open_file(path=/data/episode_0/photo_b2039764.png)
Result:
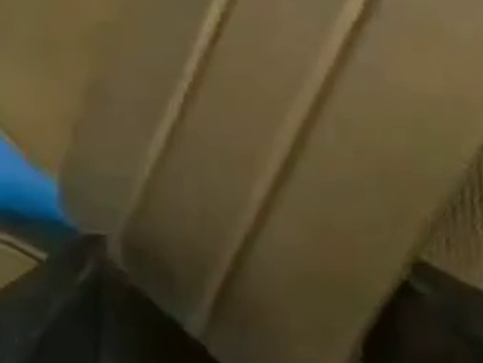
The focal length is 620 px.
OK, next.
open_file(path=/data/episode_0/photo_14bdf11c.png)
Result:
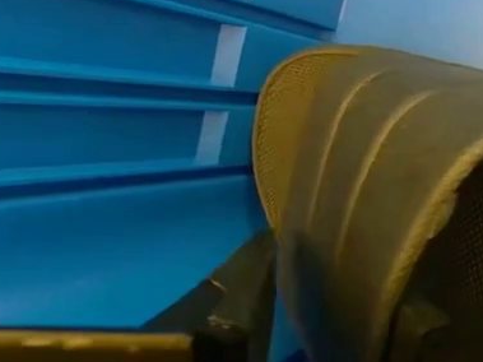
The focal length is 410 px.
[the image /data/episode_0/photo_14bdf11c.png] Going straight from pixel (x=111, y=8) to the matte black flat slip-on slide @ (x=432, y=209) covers 4 in.
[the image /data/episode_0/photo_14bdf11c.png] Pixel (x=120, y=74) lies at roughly 5 in from the camera.
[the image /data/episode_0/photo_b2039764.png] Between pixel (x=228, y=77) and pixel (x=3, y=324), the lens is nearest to pixel (x=3, y=324).
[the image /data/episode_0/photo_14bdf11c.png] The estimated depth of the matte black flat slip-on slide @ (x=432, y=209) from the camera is 3 in.
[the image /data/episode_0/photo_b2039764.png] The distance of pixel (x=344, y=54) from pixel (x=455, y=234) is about 2 in.
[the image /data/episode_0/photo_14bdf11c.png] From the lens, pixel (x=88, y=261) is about 5 in away.
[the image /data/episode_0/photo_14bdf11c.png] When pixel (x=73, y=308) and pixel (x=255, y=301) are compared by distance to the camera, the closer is pixel (x=255, y=301).
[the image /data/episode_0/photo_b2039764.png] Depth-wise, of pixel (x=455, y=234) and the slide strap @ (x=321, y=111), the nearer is the slide strap @ (x=321, y=111).
